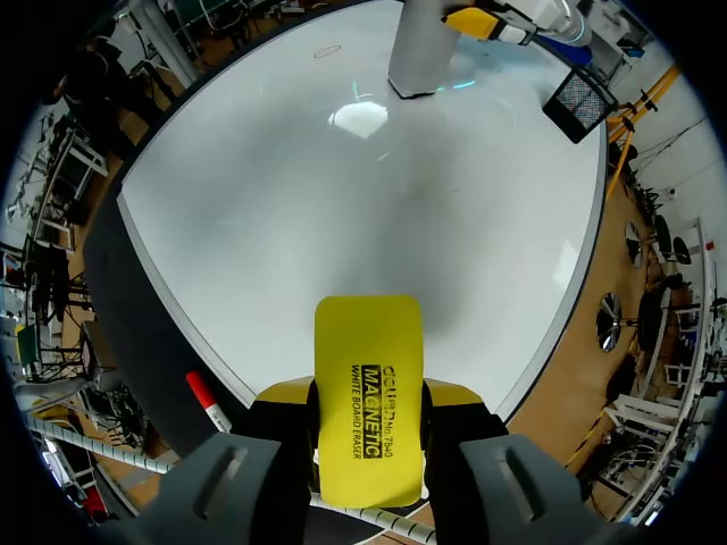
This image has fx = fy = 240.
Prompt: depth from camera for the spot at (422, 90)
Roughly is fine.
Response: about 206 millimetres

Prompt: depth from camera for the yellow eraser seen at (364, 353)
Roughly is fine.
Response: about 98 millimetres

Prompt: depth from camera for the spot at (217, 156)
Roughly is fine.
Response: about 201 millimetres

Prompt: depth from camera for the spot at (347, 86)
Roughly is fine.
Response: about 210 millimetres

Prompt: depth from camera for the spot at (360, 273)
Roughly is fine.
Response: about 180 millimetres

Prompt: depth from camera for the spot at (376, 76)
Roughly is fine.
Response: about 212 millimetres

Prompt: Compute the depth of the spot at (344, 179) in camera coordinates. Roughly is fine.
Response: about 191 millimetres

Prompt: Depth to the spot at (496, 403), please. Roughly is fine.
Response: about 164 millimetres

